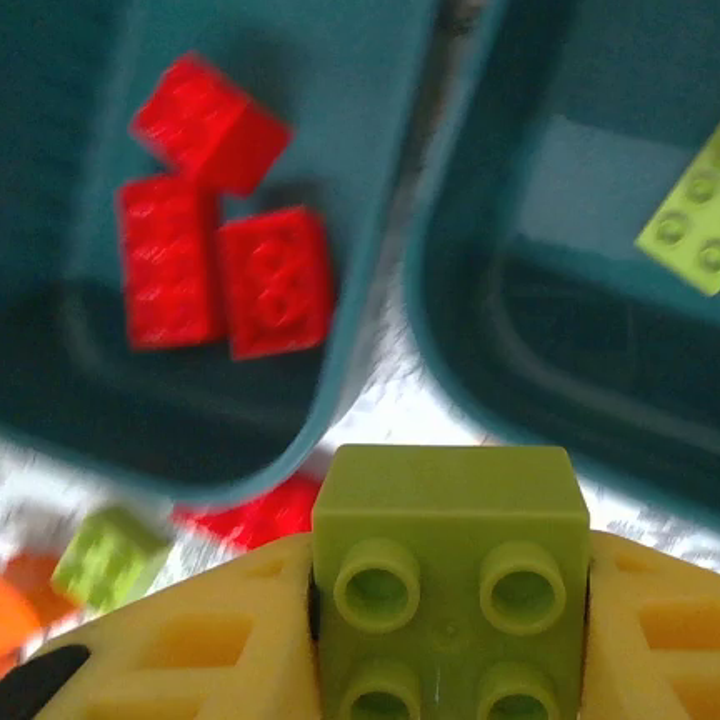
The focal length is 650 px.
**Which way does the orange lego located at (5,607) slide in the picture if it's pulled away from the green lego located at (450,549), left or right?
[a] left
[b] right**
a

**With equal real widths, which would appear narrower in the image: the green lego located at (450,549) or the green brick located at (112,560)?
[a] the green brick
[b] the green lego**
a

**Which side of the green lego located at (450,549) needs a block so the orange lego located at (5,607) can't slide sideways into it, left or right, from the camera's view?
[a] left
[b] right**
a

